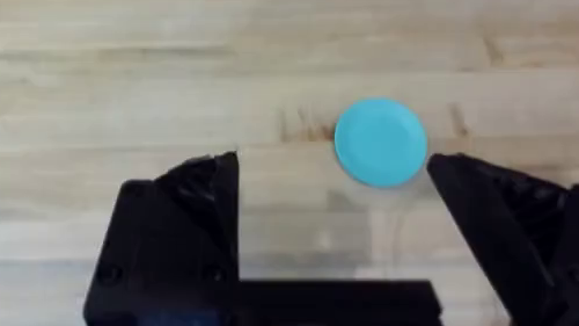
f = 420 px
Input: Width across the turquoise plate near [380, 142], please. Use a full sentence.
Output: The span of the turquoise plate near [380, 142] from edge to edge is 11.5 centimeters.
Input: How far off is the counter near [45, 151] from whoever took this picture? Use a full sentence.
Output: Seen from the camera, the counter near [45, 151] lies at a depth of 53.9 centimeters.
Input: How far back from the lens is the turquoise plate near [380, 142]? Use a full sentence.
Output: Seen from the camera, the turquoise plate near [380, 142] lies at a depth of 53.1 centimeters.
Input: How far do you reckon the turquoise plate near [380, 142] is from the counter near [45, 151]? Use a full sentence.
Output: The turquoise plate near [380, 142] and the counter near [45, 151] are 42.5 centimeters apart.
